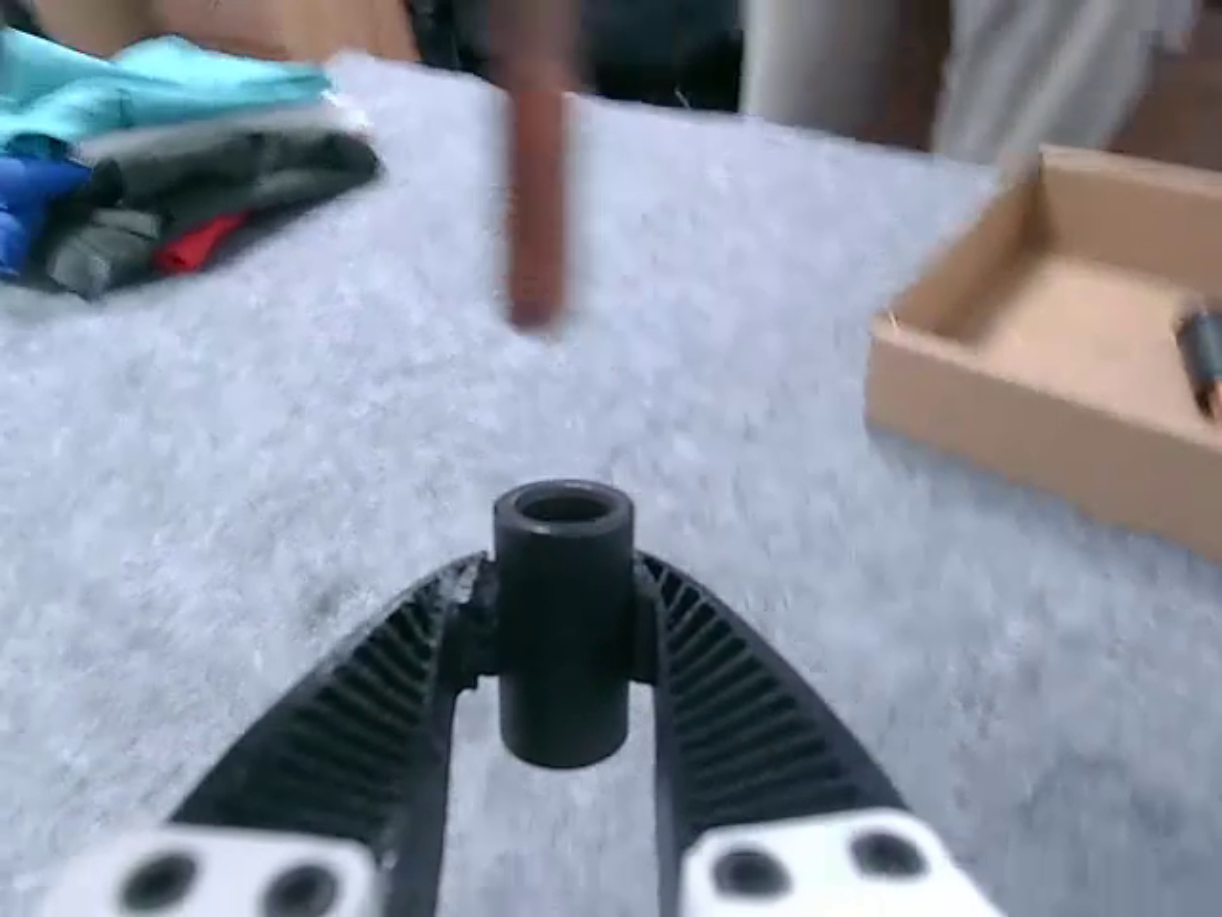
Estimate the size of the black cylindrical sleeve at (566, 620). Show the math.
Physical size ≈ 3.9 cm
Edge pixels: (566, 480), (566, 768)
Apparent size = 768 − 480 = 288 px
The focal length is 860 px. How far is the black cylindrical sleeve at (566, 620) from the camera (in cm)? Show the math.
Depth = focal length × physical size / apparent size = 860 × 3.9 / 288 = 11.6 cm
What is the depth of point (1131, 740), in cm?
21.2
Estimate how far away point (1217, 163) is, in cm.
93.2
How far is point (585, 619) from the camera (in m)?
0.11
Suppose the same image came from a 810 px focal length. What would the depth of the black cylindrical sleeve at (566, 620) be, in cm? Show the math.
Depth = focal length × physical size / apparent size = 810 × 3.9 / 288 = 11.0 cm
